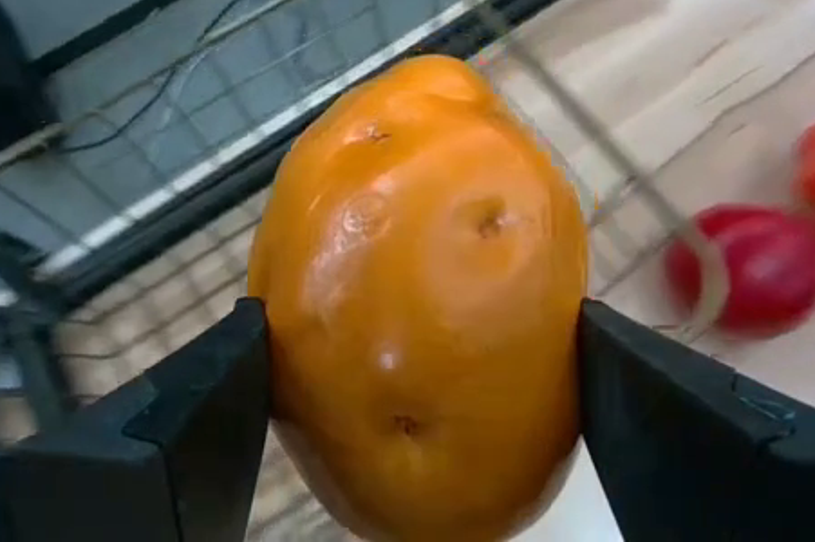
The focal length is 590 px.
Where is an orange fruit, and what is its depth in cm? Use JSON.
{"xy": [418, 279], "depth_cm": 8.6}
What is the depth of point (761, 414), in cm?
6.4
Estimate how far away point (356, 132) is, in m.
0.103
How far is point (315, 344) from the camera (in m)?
0.088
